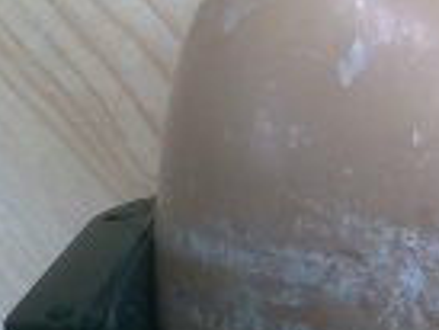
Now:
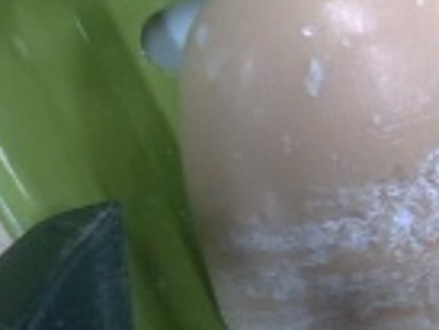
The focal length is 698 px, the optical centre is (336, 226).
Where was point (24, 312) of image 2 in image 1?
on the gripper
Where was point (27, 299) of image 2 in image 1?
on the gripper
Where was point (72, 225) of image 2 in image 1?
on the gripper
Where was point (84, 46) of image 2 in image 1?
out of view
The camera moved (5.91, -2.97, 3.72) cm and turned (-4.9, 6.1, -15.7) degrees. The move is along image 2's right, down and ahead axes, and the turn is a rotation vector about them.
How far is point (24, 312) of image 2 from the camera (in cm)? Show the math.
Same point in image 1: it moves with the camera, so can't triangulate
Depth ~ 6.5 cm
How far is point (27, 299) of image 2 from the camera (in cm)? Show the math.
Same point in image 1: it moves with the camera, so can't triangulate
Depth ~ 6.7 cm
